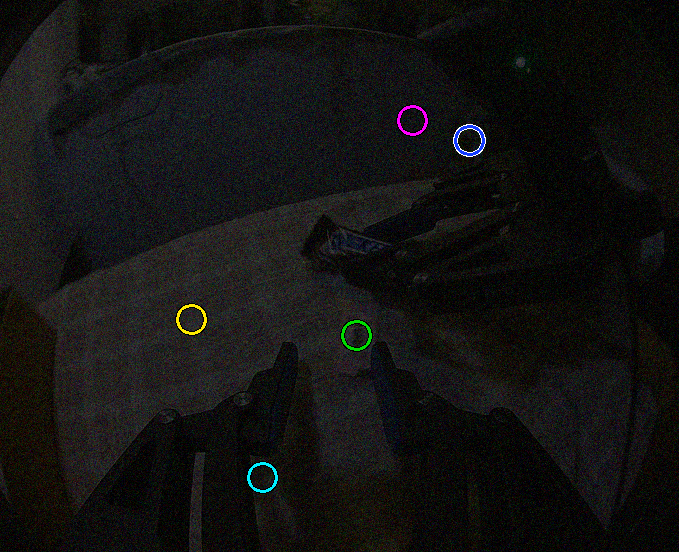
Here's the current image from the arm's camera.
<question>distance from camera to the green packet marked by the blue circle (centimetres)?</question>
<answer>Roughly 65.3 cm.</answer>
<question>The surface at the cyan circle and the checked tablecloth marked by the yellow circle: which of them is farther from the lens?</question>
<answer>The checked tablecloth marked by the yellow circle.</answer>
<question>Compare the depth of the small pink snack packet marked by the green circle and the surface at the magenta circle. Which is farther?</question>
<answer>The surface at the magenta circle.</answer>
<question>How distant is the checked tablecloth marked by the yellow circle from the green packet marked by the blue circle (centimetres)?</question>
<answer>Roughly 85.7 cm.</answer>
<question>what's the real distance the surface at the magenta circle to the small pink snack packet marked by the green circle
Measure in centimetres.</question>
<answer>Roughly 71.1 cm.</answer>
